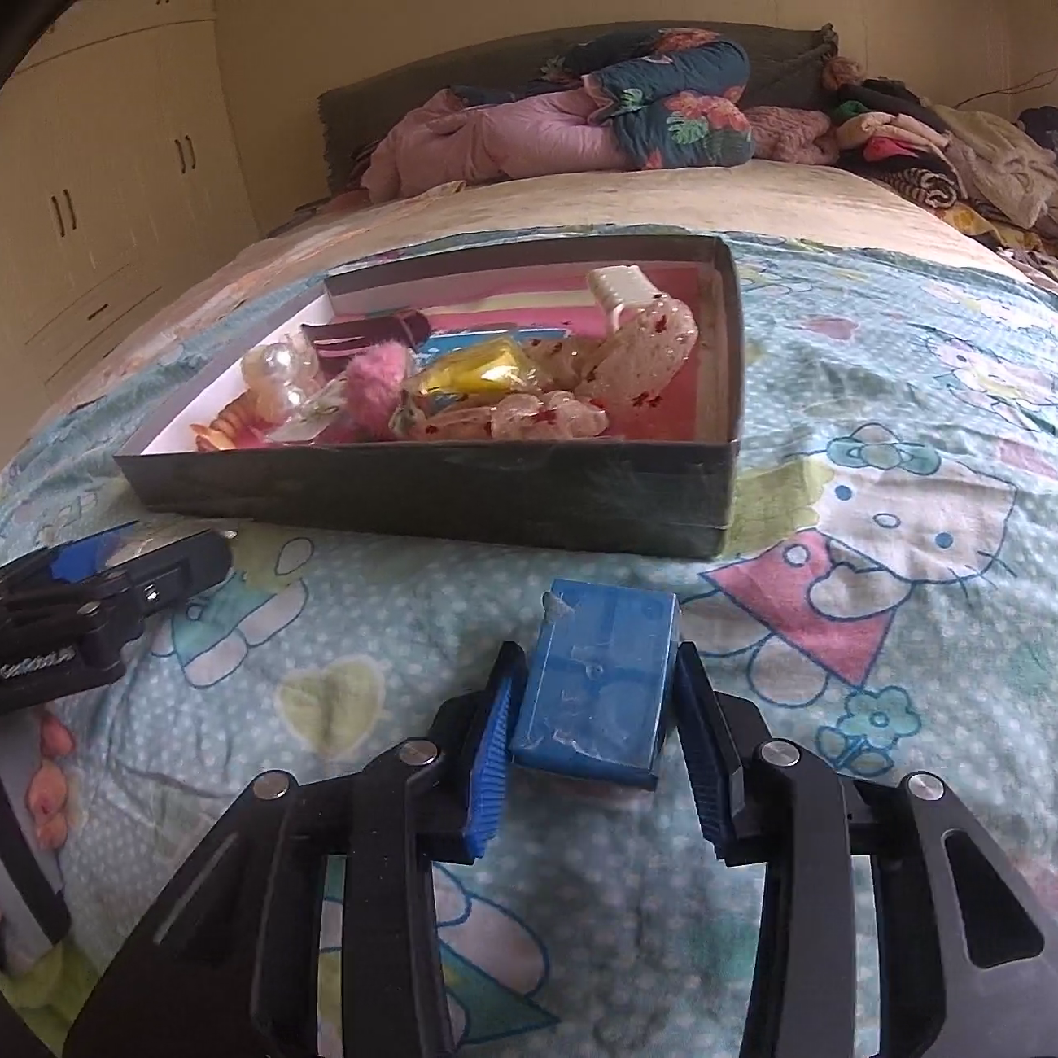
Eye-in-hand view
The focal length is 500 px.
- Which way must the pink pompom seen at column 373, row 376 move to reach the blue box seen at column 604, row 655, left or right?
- Right.
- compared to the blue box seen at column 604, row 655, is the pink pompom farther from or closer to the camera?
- Farther.
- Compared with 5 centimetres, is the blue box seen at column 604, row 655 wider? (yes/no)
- No.
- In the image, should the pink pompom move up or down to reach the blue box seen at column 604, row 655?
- Down.
